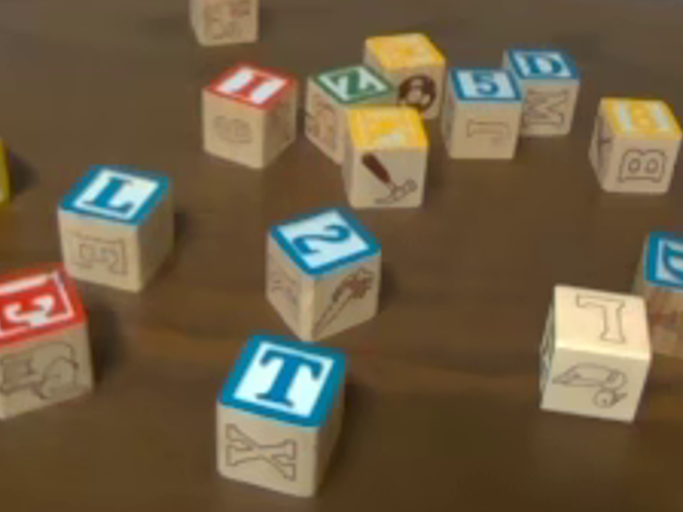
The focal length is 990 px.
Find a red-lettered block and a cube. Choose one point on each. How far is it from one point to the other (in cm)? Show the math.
Red-lettered block: pixel (25, 309), depth ≈ 29.7 cm
Cube: pixel (278, 416), depth ≈ 27.2 cm
Difference across the image ≈ 8.4 cm
Depth difference = 29.7 − 27.2 = 2.5 cm
Straight-line distance = √(difference across the image² + depth difference²) = √(8.4² + 2.5²) = 8.8 cm
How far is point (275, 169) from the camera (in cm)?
42.6
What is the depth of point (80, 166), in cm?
41.2
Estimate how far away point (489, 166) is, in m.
0.444
